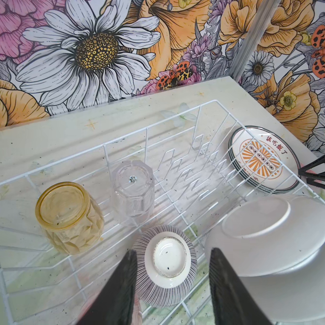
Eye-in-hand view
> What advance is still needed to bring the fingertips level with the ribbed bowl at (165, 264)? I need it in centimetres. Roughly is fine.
11
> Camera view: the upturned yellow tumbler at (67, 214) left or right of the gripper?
left
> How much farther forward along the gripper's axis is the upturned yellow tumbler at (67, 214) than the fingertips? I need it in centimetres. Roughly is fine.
12
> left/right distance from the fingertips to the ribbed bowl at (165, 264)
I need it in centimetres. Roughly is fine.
left: 1
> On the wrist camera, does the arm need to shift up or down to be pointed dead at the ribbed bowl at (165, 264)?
down
